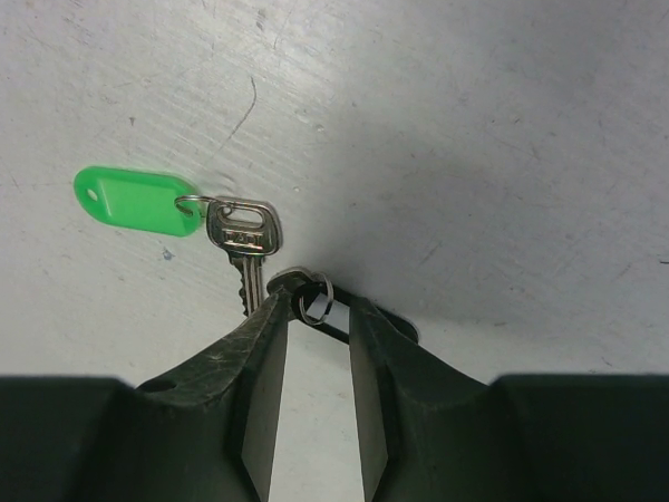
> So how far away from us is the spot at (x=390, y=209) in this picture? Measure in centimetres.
13.0 cm.
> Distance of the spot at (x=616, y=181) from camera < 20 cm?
Yes.
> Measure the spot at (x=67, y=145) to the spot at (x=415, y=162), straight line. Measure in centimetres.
11.4 cm.
